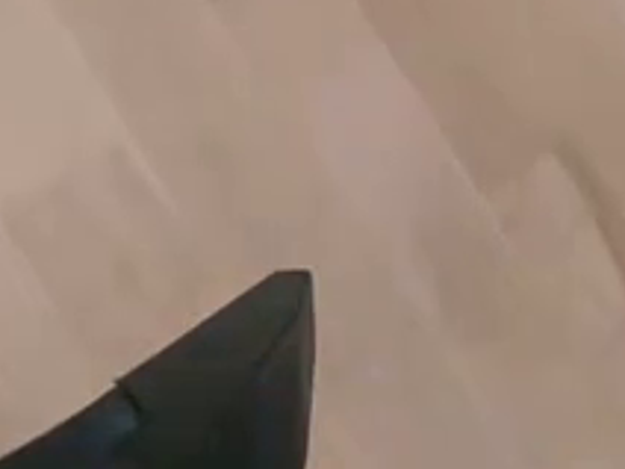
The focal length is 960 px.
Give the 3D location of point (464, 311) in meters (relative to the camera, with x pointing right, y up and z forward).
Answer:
(0.052, -0.026, 0.325)

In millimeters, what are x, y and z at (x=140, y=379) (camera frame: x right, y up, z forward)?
(-13, -11, 79)

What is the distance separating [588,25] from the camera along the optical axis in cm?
35.6

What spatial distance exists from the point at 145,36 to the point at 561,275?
16.5cm

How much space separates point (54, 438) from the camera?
6.9 cm

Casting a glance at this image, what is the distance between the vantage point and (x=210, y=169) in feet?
1.026

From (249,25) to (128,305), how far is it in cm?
10.1

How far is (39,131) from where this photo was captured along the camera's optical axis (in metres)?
0.302

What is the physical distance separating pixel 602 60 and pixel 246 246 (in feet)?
0.511

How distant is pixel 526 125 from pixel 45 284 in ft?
0.566

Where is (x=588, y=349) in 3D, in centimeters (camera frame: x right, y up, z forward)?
(9.7, -4.0, 33.3)

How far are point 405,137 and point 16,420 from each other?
151 mm

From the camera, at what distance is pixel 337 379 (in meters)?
0.311

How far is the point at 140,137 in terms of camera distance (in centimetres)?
30.9

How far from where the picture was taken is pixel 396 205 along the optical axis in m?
0.325

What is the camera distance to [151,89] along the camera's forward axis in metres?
0.313

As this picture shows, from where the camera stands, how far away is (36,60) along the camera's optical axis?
30.6 centimetres

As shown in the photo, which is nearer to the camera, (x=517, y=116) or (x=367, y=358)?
(x=367, y=358)

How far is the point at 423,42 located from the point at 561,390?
131 millimetres

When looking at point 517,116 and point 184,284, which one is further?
point 517,116
